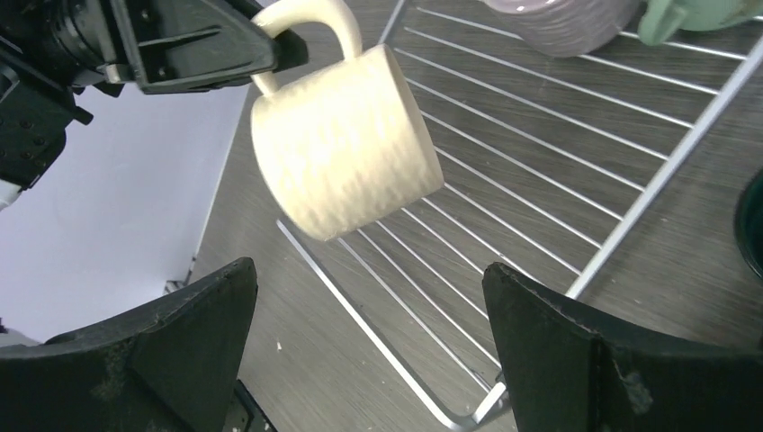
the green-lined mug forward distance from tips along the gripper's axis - 7 in.
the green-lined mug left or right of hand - Right.
